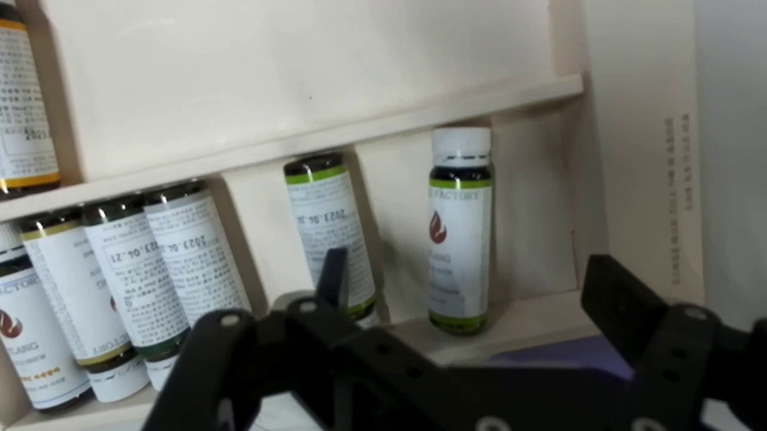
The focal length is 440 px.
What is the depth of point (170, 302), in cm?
17.3
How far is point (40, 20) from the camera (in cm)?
16.5
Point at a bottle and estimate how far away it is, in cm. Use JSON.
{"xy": [462, 177], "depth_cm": 16.3}
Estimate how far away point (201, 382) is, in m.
0.09
